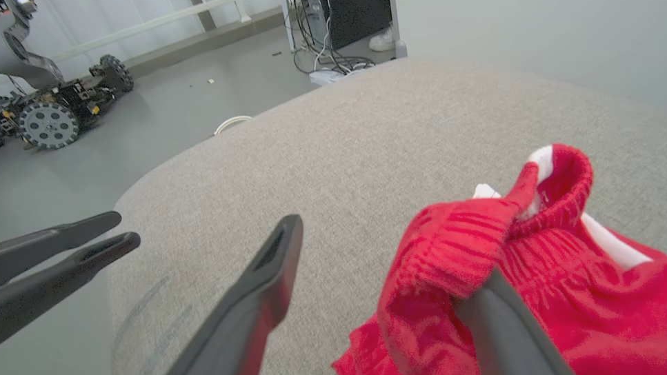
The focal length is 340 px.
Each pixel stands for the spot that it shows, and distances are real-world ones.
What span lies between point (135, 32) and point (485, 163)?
225.7cm

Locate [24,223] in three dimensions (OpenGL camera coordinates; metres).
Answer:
(-1.005, -0.118, -1.170)

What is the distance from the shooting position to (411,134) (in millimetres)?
322

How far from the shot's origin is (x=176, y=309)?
246 millimetres

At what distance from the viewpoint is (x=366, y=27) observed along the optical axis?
63.76 inches

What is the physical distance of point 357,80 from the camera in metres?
0.488

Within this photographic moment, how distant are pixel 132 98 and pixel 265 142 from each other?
6.490 ft

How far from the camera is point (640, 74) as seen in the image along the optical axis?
47.9cm

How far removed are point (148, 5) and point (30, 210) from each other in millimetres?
1286

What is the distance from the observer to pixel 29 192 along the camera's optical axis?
1381 millimetres

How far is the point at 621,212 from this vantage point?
18.8 cm

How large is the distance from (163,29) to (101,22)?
301mm

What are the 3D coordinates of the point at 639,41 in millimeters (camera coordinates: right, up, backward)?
(460, 222, -462)

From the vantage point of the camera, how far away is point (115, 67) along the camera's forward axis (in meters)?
1.940

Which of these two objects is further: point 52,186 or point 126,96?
point 126,96

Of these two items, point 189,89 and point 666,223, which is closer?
point 666,223

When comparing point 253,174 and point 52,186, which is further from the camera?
point 52,186
